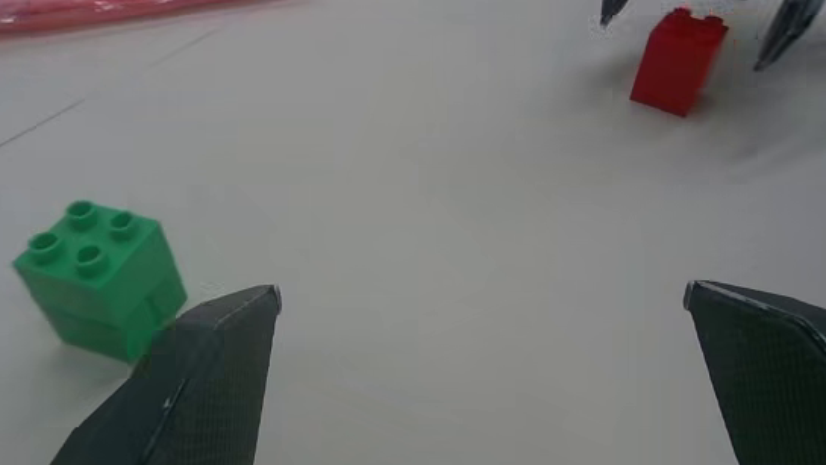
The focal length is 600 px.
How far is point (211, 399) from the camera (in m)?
0.070
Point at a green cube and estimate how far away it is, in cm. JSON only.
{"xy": [100, 273], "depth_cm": 16.4}
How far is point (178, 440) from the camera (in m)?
0.063
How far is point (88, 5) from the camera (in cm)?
35.0
